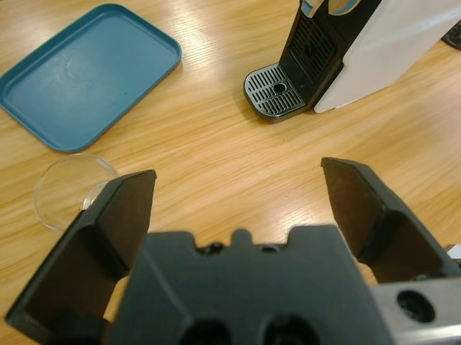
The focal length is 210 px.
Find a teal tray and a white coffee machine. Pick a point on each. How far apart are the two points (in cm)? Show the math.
Teal tray: pixel (87, 72), depth ~ 31.1 cm
White coffee machine: pixel (374, 43), depth ~ 22.4 cm
Gap in the image plane ~ 36.6 cm
Depth gap = 31.1 - 22.4 = 8.7 cm
Distance = sqrt(gap in the image plane**2 + depth gap**2) = sqrt(36.6**2 + 8.7**2) = 37.6 cm
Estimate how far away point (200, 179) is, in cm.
29.3
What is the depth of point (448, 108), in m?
0.390
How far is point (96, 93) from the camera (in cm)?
30.4
